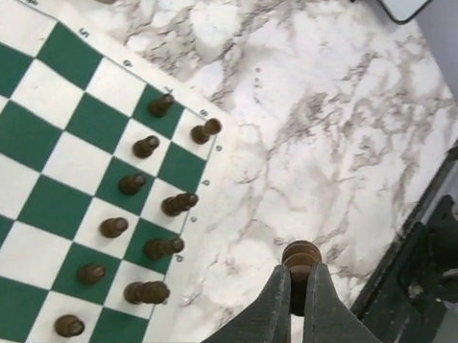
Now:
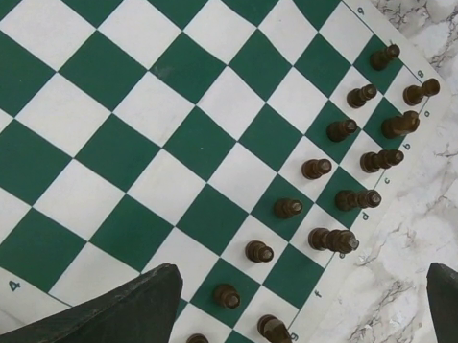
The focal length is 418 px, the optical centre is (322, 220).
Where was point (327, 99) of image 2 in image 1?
[112, 155]
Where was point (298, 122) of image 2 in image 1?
[84, 185]
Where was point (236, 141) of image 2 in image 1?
[14, 220]
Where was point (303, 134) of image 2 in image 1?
[93, 195]
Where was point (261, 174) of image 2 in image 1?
[54, 247]
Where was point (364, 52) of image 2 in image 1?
[140, 102]
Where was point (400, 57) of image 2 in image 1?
[179, 101]
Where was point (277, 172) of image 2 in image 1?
[72, 240]
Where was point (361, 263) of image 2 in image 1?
[186, 303]
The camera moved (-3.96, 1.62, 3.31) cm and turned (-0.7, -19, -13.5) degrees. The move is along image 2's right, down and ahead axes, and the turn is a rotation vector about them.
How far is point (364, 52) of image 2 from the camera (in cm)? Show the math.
Same point in image 1: (140, 102)
Lens distortion: small
Corrected for the turn = (140, 102) rotated by (0.7, 19, 13.5) degrees = (317, 84)
Disparity in x = 317 − 364 = -47 px
Pixels from centre = 317 − 322 = -5 px
Depth = (focal length × move right − pixels from centre × move ahead) / disparity = (418 × (-3.96) − (-5) × 3.31) / (-47) = (-1655.28 − (-16.55)) / (-47) = -1638.73 / (-47) = 34.9 cm
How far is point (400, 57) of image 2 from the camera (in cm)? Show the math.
Same point in image 1: (179, 101)
Lens distortion: small
Corrected for the turn = (179, 101) rotated by (0.7, 19, 13.5) degrees = (352, 88)
Disparity in x = 352 − 400 = -48 px
Pixels from centre = 352 − 322 = 30 px
Depth = (focal length × move right − pixels from centre × move ahead) / disparity = (418 × (-3.96) − 30 × 3.31) / (-48) = (-1655.28 − 99.3) / (-48) = -1754.58 / (-48) = 36.6 cm
